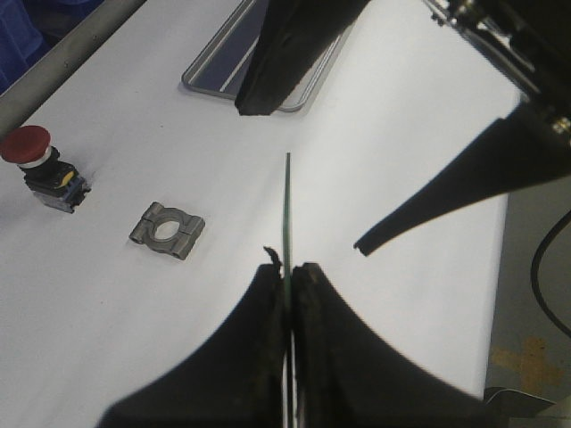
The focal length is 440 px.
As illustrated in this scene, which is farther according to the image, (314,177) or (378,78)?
(378,78)

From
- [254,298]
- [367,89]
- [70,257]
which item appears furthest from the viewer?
[367,89]

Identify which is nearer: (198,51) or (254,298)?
(254,298)

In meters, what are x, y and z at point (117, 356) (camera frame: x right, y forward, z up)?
(-0.121, 0.317, -0.116)

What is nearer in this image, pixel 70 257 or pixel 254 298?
pixel 254 298

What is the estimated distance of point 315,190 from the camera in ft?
1.277

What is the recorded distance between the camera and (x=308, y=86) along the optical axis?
0.470 metres

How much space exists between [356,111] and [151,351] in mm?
290

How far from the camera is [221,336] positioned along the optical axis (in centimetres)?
8.3

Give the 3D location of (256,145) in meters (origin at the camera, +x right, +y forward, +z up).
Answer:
(-0.029, 0.429, 0.048)

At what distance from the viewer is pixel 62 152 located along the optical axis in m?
0.444

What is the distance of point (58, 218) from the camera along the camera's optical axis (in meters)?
0.394

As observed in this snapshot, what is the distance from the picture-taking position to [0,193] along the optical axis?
41.7cm

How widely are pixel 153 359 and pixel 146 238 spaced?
98 millimetres

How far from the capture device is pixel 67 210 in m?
0.394

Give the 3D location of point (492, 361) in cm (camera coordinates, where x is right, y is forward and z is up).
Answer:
(14.3, 30.6, -11.6)

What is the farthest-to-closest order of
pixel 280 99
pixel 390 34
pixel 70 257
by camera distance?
pixel 390 34, pixel 70 257, pixel 280 99

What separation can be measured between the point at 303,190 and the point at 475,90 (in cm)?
21.1

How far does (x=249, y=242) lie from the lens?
363 mm

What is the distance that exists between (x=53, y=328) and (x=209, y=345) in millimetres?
310

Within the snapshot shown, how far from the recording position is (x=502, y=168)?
0.394 ft

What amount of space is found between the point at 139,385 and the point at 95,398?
0.031 meters

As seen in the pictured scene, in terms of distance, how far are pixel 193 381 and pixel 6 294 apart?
0.361 metres
